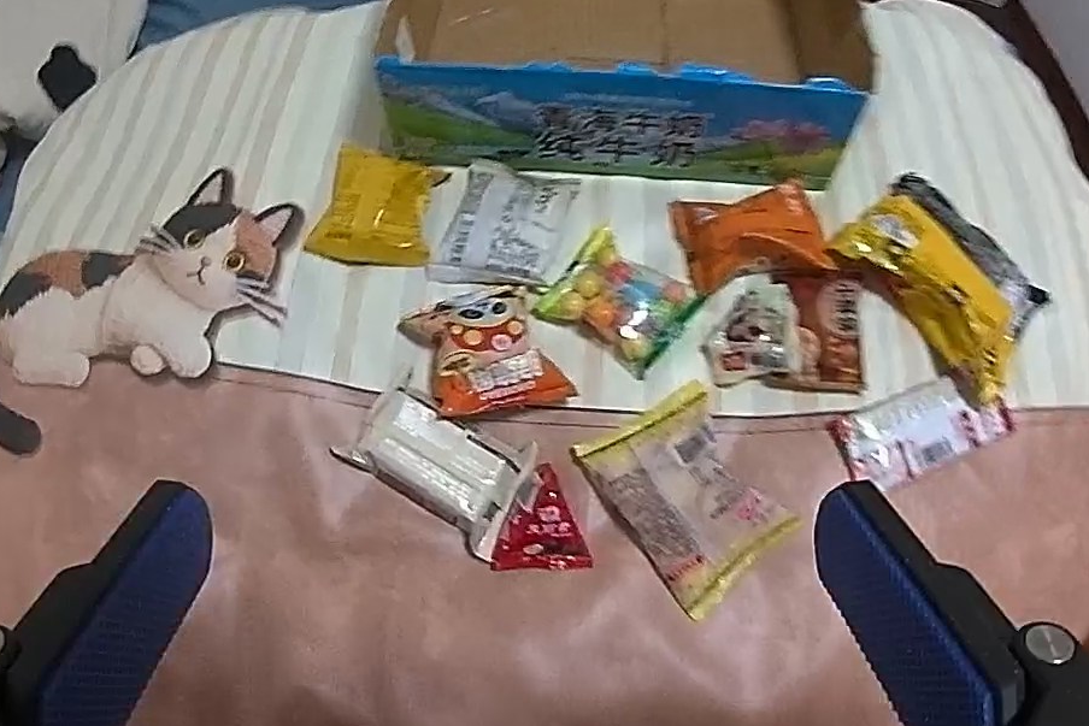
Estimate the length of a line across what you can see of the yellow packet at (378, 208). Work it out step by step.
True size ≈ 7.8 cm
Opposite edges: (362, 263), (393, 158)
Size in the image = √((393 - 362)² + (263 - 158)²) = 109 px
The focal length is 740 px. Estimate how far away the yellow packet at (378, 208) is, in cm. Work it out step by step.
Depth = focal length · true size / size in the image = 740 · 7.8 / 109 = 53.0 cm
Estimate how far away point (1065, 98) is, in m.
1.745
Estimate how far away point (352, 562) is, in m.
0.410
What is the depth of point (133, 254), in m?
0.485
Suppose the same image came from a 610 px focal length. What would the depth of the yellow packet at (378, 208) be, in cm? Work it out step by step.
Depth = focal length · true size / size in the image = 610 · 7.8 / 109 = 43.7 cm
